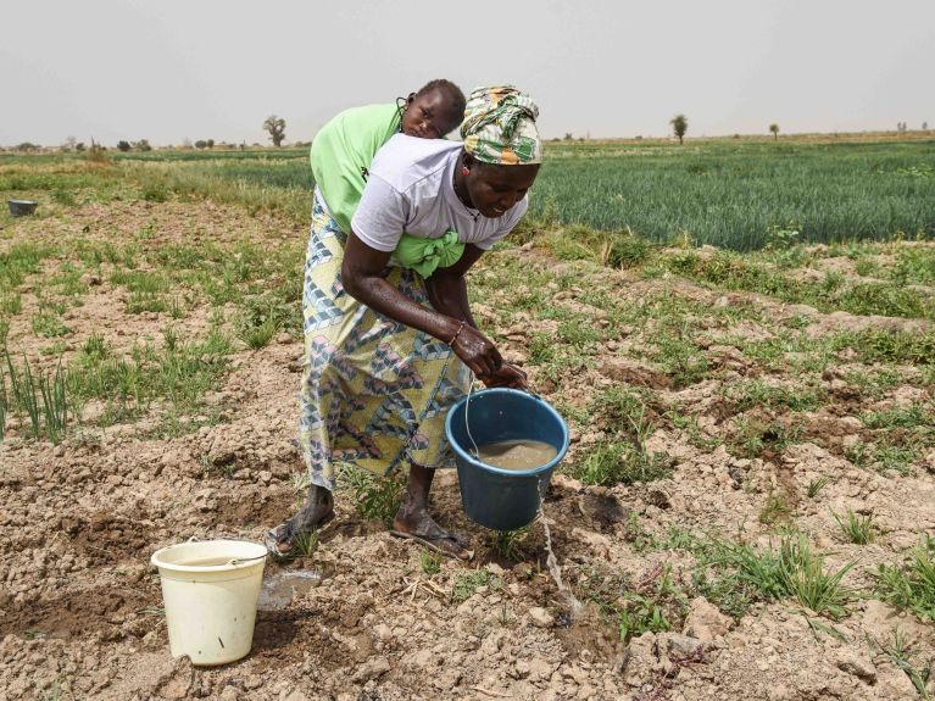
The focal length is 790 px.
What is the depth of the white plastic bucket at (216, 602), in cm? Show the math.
Endpoints: (208, 539), (208, 666)
Actual span ~ 30.2 cm
Apparent span = 666 - 539 = 127 px
Distance = focal length * actual span / apparent span = 790 * 30.2 / 127 = 187.9 cm
